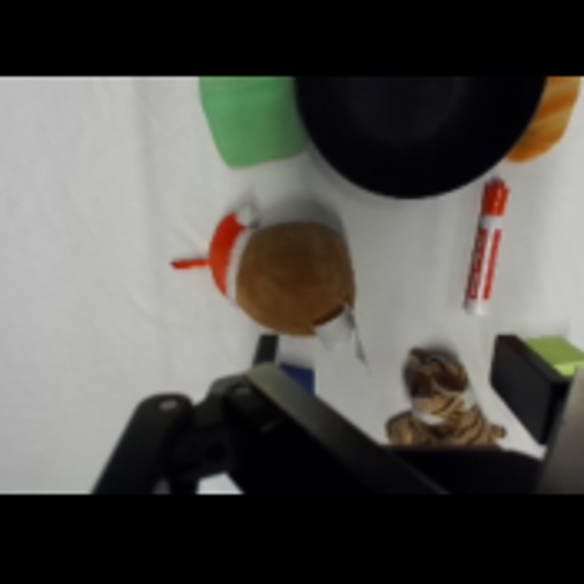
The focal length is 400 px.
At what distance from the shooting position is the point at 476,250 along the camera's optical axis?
1.241ft

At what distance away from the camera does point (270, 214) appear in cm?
38.0

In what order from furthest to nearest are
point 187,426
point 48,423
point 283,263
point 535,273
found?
point 48,423, point 535,273, point 283,263, point 187,426

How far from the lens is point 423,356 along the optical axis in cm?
41.1

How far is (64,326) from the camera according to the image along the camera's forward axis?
42.7 cm

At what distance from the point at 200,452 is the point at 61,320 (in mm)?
391

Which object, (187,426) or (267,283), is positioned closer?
(187,426)

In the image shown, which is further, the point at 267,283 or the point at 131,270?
the point at 131,270

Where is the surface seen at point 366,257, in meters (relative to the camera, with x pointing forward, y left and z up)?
(0.390, -0.073, 0.034)

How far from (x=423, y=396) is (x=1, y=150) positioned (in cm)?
45.4

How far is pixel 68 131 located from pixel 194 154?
4.46 inches

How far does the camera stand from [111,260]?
0.402 m

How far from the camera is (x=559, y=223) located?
371 mm

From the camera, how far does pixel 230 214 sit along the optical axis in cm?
36.2

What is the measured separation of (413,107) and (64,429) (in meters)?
0.500

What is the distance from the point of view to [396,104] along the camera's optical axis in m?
0.344

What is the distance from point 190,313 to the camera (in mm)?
416

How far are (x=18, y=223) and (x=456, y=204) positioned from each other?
1.370ft

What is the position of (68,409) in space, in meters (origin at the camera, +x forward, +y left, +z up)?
(0.460, 0.251, -0.132)

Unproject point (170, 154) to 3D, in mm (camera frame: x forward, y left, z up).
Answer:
(368, 110, 125)

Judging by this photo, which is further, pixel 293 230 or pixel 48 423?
pixel 48 423

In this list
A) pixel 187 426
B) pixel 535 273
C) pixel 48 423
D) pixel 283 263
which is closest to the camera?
pixel 187 426

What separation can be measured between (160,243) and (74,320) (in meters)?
0.128
